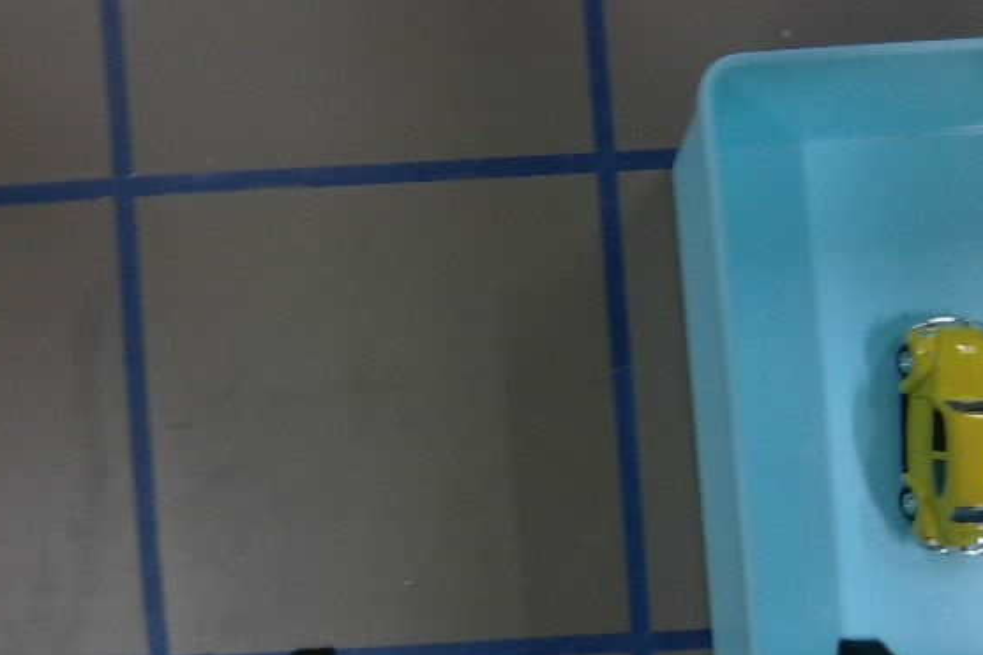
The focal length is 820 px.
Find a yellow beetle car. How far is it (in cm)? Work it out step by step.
Pixel: (962, 428)
Opposite edges: (958, 318), (962, 551)
Size in pixels = sqrt((962 - 958)^2 + (551 - 318)^2) = 233 px
Physical size: about 11.0 cm
Depth = focal length * physical size / size in pixels = 820 * 11.0 / 233 = 38.7 cm
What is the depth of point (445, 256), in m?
0.40
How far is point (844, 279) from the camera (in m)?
0.41
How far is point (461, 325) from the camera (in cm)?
40.5
